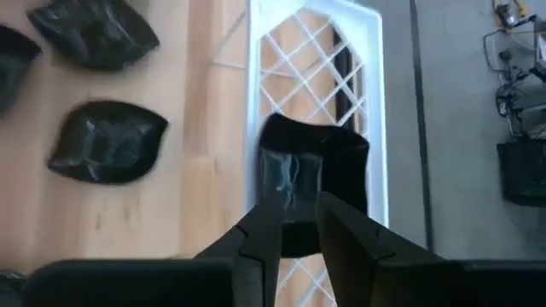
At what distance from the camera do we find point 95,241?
27.9 centimetres

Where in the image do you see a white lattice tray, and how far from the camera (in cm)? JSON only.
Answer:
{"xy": [363, 51], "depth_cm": 25.3}

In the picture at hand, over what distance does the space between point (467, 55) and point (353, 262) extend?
2.709 m

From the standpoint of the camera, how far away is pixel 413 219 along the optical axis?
67.91 inches

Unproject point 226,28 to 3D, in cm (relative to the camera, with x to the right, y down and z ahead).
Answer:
(-6.2, -16.8, 36.8)

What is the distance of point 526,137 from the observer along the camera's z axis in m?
2.229

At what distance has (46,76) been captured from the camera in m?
0.272

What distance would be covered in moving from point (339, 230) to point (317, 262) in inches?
13.75

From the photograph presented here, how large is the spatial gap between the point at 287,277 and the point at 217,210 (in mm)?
132

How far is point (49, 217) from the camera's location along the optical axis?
0.863 feet

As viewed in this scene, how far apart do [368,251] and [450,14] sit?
2.699m

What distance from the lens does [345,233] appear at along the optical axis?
7.5cm

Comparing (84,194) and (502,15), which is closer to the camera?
(84,194)

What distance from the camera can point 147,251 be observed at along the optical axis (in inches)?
11.76

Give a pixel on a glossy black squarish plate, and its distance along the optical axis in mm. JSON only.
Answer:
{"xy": [311, 174], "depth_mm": 196}

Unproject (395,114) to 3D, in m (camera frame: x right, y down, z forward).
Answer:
(0.770, -0.253, 1.737)

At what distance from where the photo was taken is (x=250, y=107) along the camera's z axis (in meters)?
0.205

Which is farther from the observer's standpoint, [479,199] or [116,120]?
[479,199]

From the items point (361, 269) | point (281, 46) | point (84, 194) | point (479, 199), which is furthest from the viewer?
point (479, 199)
